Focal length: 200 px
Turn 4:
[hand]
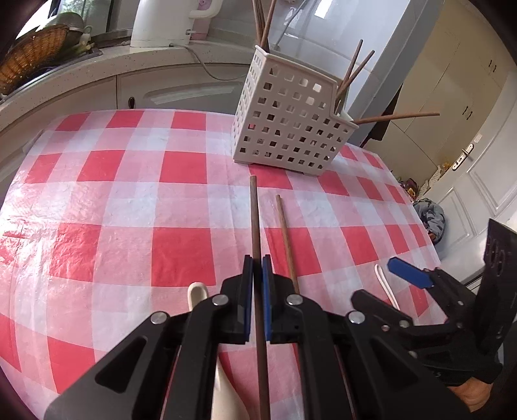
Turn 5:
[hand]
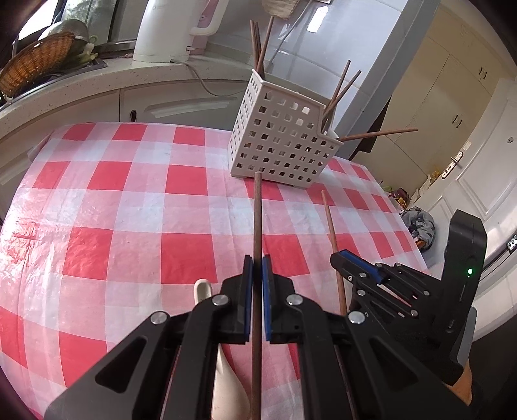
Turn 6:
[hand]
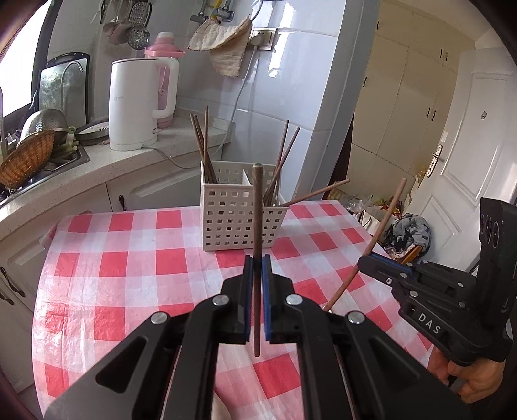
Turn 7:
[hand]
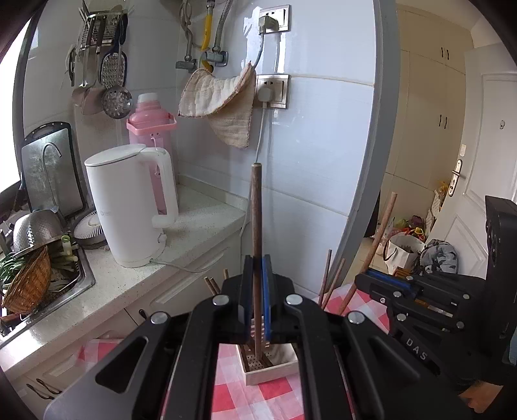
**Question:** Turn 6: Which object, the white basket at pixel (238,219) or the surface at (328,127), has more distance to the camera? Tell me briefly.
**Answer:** My answer is the surface at (328,127).

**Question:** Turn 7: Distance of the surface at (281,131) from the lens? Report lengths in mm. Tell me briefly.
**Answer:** Around 456 millimeters.

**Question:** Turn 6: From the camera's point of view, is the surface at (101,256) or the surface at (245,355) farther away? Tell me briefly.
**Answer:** The surface at (101,256) is deeper.

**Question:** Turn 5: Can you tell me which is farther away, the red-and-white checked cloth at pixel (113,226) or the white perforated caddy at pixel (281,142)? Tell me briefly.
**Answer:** The more distant is the white perforated caddy.

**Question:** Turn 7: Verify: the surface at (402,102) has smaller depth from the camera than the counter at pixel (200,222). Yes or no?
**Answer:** No.

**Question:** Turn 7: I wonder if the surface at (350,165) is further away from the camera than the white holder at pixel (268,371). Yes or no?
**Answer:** Yes.

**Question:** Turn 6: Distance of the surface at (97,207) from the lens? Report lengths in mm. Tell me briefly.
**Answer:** Looks like 399 millimeters.

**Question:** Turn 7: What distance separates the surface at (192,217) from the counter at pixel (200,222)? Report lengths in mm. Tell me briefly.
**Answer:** It's about 43 millimeters.

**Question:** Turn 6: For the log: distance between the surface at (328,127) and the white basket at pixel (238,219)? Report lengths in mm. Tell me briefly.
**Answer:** About 501 millimeters, straight-line.

